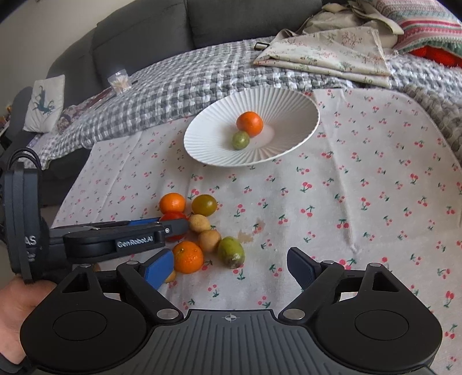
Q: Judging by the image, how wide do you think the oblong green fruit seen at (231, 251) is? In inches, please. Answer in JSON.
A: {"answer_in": 1.1}
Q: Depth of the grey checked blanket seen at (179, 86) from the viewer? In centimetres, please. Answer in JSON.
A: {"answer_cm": 45.8}
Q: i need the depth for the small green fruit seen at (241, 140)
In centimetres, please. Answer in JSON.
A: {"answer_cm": 31.8}
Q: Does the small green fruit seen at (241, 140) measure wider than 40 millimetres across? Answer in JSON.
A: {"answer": false}
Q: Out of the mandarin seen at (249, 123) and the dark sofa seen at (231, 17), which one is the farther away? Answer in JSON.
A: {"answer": "dark sofa"}
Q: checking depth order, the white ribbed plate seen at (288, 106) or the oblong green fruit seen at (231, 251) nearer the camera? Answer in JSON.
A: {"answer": "oblong green fruit"}
